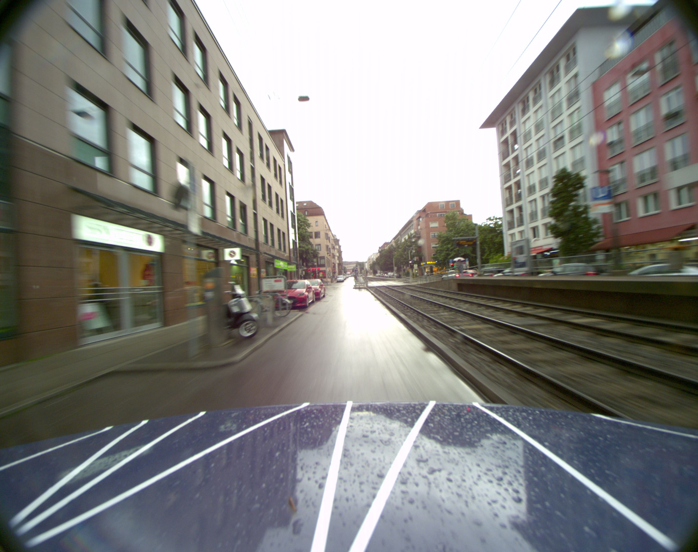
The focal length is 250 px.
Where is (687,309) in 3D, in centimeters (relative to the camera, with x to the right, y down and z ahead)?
(856, 78, 622)

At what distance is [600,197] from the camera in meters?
9.24

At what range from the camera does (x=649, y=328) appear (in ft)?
19.4

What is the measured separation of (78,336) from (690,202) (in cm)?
2887

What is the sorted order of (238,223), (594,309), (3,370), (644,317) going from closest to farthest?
(3,370) → (644,317) → (594,309) → (238,223)

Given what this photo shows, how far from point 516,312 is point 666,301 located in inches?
134

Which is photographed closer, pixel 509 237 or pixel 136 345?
pixel 136 345

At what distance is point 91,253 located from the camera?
6.28m

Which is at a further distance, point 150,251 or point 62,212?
point 150,251

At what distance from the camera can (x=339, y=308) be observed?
12.9 m

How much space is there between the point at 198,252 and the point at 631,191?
94.1 ft

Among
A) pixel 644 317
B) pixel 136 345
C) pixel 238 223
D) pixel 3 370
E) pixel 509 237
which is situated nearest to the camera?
pixel 3 370

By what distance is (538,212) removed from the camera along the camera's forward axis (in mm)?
26046

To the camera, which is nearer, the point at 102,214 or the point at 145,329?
the point at 102,214

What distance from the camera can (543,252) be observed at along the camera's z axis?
28.5 m

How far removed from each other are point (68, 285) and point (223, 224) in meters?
7.51

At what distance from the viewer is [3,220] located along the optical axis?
15.4 ft

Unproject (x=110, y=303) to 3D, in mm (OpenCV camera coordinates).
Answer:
(-6631, 684, 6780)

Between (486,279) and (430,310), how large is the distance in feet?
18.2

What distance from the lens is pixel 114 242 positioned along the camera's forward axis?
6830 millimetres

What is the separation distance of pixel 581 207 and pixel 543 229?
283 inches

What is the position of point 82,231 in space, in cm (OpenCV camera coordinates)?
(-658, -116, 603)

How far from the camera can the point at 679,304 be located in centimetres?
638
